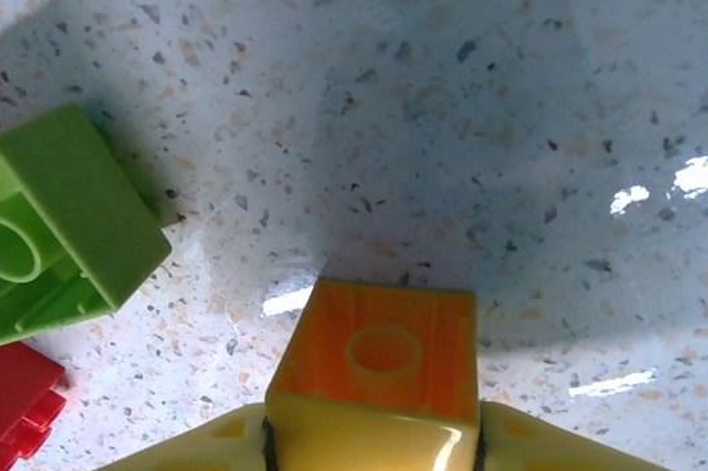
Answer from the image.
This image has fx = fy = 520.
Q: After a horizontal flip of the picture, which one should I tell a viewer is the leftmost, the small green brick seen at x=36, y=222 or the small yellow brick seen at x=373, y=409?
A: the small yellow brick
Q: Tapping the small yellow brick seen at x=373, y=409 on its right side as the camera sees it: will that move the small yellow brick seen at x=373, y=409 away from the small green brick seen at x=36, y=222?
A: no
